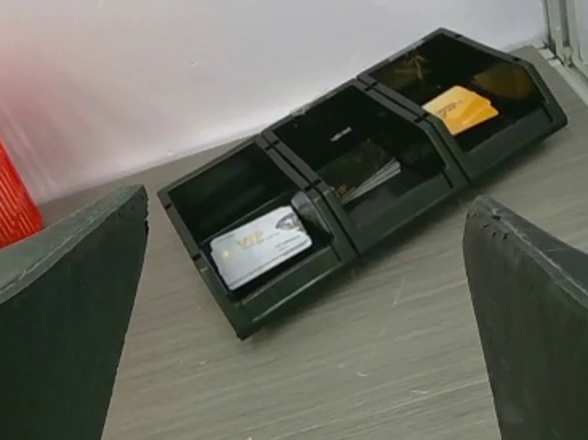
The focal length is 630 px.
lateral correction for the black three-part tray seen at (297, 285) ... left
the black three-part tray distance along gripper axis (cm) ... 15.5
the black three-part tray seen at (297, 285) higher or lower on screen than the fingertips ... lower
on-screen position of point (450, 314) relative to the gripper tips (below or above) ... below
